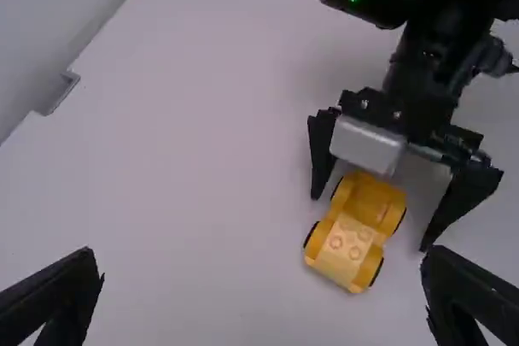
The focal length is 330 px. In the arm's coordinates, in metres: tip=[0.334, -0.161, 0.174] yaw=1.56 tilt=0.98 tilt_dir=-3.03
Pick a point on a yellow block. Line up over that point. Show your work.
Yellow block: pixel (344, 243)
Spot straight below the gripper: (309, 308)
Offset right in the image ≈ 0.032 m
Offset up in the image ≈ 0.043 m
Image right, in the arm's axes = (cos(yaw), sin(yaw)) = (cos(1.56), sin(1.56)) = (0.011, 1.000)
Image up, in the arm's axes = (-sin(yaw), cos(yaw)) = (-1.000, 0.011)
Move = offset right × image right + offset up × image up = 0.032 × (0.011, 1.000) + 0.043 × (-1.000, 0.011) = (-0.043, 0.032) m
Goal = tip + move = (0.334, -0.161) + (-0.043, 0.032) = (0.291, -0.129) m
Length of the move = √((-0.043)² + 0.032²) = 0.054 m
Lined up to begin with (within 0.02 m)? 0.054 ≥ 0.02, so no
